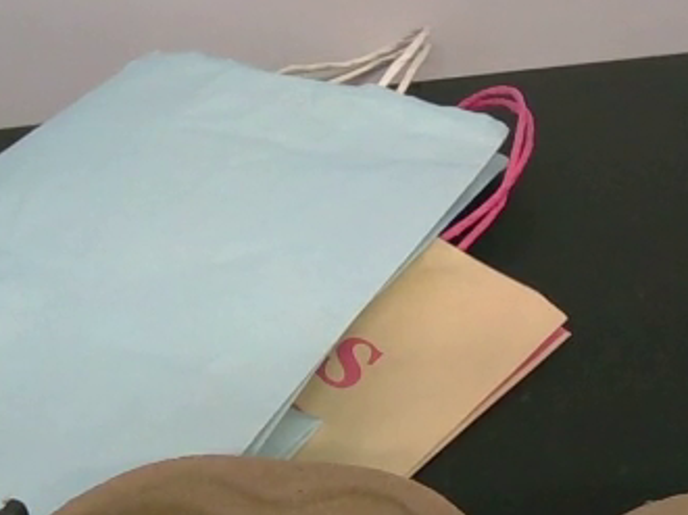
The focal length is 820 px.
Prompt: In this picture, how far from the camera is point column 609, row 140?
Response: About 388 millimeters.

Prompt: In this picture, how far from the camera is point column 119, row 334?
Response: About 277 millimeters.

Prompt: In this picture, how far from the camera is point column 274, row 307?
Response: About 278 millimeters.

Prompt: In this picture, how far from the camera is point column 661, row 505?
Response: About 153 millimeters.

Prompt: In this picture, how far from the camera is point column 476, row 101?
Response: About 380 millimeters.

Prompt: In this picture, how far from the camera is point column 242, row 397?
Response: About 247 millimeters.

